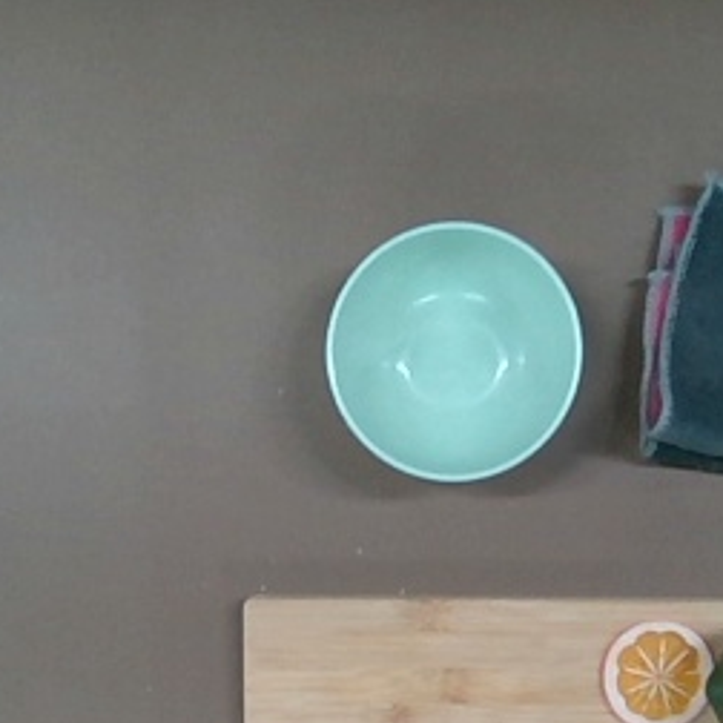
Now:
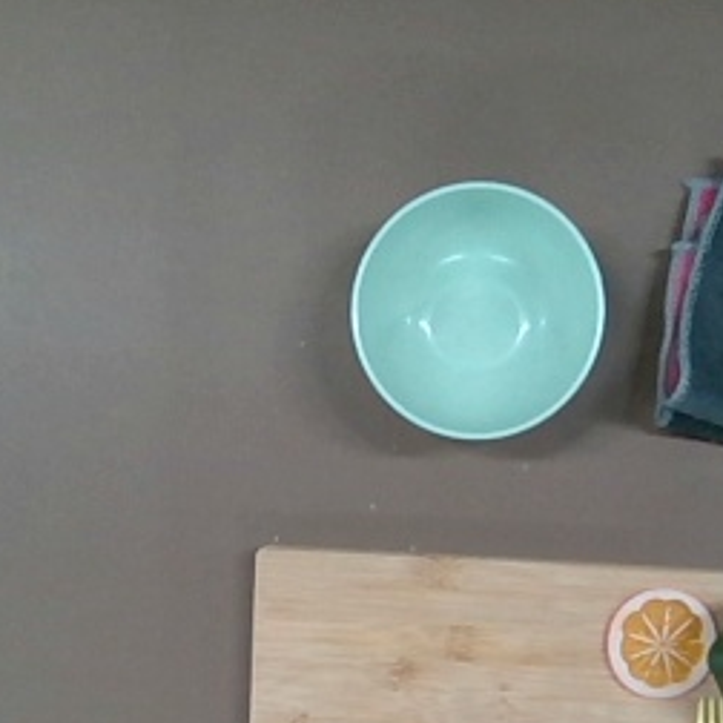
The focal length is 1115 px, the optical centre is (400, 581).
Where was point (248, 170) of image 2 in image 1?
[217, 219]
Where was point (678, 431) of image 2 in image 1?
[664, 461]
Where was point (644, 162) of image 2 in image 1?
[615, 192]
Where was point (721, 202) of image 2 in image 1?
[695, 229]
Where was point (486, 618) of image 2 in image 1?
[479, 658]
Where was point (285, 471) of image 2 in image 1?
[269, 520]
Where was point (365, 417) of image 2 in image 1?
[347, 461]
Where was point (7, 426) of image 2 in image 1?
out of view
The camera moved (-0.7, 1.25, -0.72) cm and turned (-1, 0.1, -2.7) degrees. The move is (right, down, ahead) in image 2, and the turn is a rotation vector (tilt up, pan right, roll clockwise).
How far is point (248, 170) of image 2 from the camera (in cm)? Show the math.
Same point in image 1: (217, 219)
Lens distortion: small
With the camera's turn undone = (217, 219) rotated by (1, -0.1, 2.7) degrees = (232, 189)
Parallax in y = 189 - 170 = 19 px
Pixels from centre = 189 - 581 = -392 px
Depth = (focal length × move down - pixels from centre × move ahead) / parallax = (1115 × 1.25 - (-392) × (-0.72)) / 19 = (1393.75 - 282.24) / 19 = 1111.51 / 19 = 58.5 cm
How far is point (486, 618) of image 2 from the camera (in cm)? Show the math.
Same point in image 1: (479, 658)
Lens distortion: small
With the camera's turn undone = (479, 658) rotated by (1, -0.1, 2.7) degrees = (474, 642)
Parallax in y = 642 - 618 = 24 px
Pixels from centre = 642 - 581 = 61 px
Depth = (focal length × move down - pixels from centre × move ahead) / parallax = (1115 × 1.25 - 61 × (-0.72)) / 24 = (1393.75 - (-43.92)) / 24 = 1437.67 / 24 = 59.9 cm
